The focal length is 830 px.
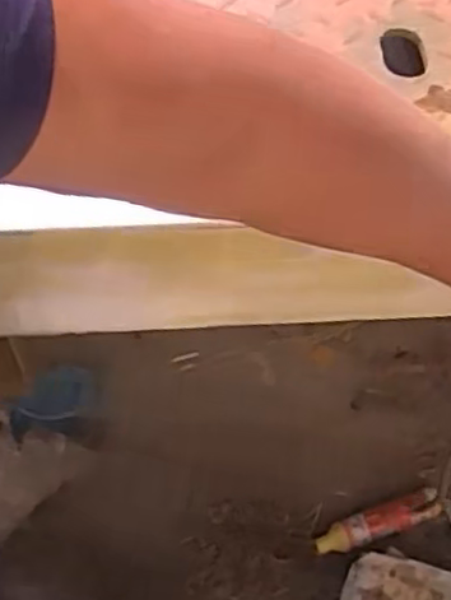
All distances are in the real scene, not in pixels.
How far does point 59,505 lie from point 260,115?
4.289ft

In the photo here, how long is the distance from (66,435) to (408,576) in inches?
25.62

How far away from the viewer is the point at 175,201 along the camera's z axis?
0.368 metres

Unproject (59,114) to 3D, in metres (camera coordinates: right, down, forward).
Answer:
(-0.057, -0.064, 0.284)

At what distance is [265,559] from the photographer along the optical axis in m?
1.459

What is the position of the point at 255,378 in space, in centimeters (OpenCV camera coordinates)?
(6.2, 16.4, 173.2)

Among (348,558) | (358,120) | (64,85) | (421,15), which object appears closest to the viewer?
(64,85)

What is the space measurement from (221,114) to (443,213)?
0.449 ft

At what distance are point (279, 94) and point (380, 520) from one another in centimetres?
124.1

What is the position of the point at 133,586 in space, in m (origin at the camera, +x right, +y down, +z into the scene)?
(-0.159, 0.492, 1.441)

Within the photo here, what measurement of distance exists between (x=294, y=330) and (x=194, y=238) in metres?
1.273

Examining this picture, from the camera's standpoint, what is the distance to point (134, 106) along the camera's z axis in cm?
29.6

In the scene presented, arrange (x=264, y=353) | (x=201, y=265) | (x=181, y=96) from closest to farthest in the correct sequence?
(x=181, y=96) < (x=201, y=265) < (x=264, y=353)

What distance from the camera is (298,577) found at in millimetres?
1430

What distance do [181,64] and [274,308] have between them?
283 millimetres

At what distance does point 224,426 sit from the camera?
1.655 metres

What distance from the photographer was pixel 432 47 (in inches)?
25.86

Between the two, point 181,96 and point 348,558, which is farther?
point 348,558

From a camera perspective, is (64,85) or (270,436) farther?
(270,436)

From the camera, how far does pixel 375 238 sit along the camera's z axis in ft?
1.348

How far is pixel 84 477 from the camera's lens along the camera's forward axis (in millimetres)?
1559

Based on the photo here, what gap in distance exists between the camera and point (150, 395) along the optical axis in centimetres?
168.7

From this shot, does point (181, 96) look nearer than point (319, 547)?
Yes
